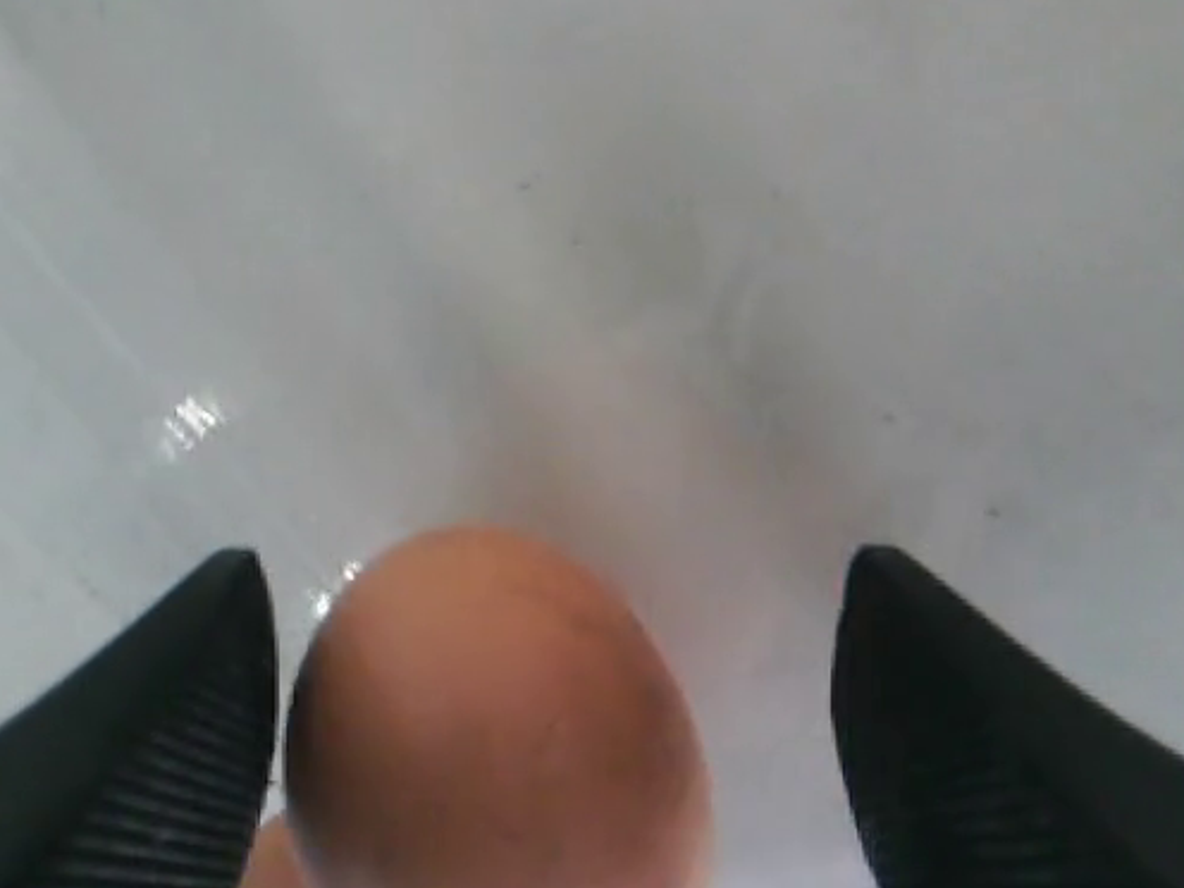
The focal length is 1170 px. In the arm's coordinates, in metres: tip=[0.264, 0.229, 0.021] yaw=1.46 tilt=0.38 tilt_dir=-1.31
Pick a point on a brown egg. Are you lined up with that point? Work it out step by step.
Brown egg: pixel (500, 781)
Going straight down, the gripper lands at: (556, 633)
Offset right in the picture: about 0.002 m
Offset up in the picture: about 0.002 m
Picture right, in the arm's axes = (cos(yaw), sin(yaw)) = (cos(1.46), sin(1.46)) = (0.111, 0.994)
Picture up, in the arm's axes = (-sin(yaw), cos(yaw)) = (-0.994, 0.111)
Move = offset right * picture right + offset up * picture up = 0.002 * (0.111, 0.994) + 0.002 * (-0.994, 0.111) = (-0.002, 0.002) m
New position = tip + move = (0.264, 0.229) + (-0.002, 0.002) = (0.262, 0.231) m
Distance to move = sqrt((-0.002)^2 + 0.002^2) = 0.003 m
Lined up (within 0.02 m)? 0.003 < 0.02, so yes
